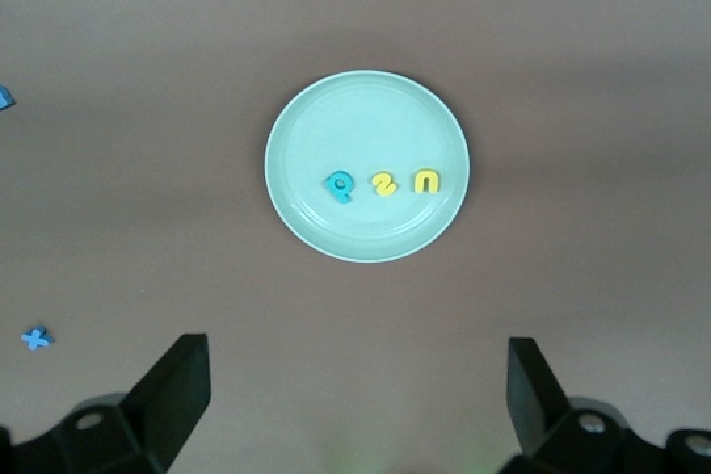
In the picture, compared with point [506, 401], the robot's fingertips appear higher.
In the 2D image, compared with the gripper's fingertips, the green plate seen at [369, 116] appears higher.
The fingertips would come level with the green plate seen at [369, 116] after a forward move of 14 inches.
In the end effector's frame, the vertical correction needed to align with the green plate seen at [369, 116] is 3 inches up.
